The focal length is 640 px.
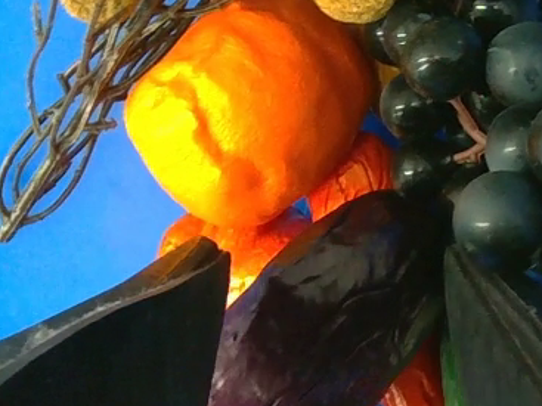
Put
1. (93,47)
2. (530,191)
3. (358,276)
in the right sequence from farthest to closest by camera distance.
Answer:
(93,47), (358,276), (530,191)

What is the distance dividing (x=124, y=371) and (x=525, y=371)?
54mm

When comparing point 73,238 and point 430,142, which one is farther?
point 73,238

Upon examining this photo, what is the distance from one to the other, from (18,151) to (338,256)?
0.12 metres

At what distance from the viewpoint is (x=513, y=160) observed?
0.11m

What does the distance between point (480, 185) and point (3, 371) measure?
78mm

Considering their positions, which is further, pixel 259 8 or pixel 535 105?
pixel 259 8

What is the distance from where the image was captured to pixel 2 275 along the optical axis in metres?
0.22

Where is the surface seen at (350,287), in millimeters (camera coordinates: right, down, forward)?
(16, 17, 128)

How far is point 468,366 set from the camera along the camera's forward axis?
123 mm

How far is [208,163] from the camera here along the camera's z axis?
159mm

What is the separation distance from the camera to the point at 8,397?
0.204 ft

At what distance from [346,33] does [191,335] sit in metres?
0.09

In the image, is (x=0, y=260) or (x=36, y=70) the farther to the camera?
(x=0, y=260)

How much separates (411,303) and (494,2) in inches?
2.67

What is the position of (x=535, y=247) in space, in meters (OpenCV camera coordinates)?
(0.046, 0.008, 0.106)

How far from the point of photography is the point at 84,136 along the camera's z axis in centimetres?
20.5

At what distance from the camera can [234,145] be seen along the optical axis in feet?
0.51

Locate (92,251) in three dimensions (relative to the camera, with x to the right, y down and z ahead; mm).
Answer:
(-61, 17, 229)

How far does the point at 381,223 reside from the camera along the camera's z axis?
0.447ft

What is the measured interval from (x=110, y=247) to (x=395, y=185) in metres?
0.11

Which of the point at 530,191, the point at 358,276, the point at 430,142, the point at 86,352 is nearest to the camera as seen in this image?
the point at 86,352

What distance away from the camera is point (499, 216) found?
104mm
